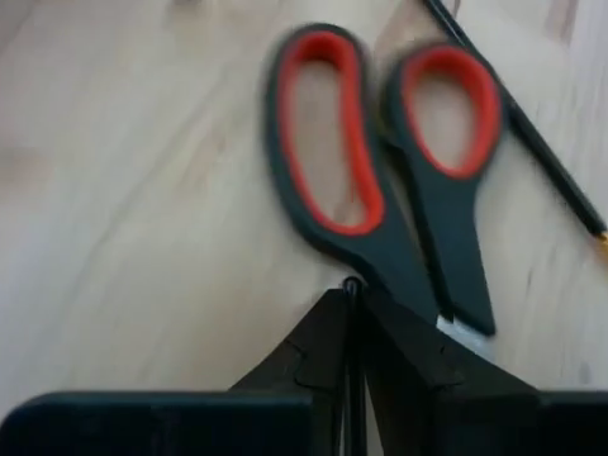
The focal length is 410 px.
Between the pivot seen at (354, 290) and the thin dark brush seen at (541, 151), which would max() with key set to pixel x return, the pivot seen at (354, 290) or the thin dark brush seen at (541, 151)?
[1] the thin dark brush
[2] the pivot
[1] the thin dark brush

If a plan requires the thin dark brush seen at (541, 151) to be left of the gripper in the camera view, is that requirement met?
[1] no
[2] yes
[1] no

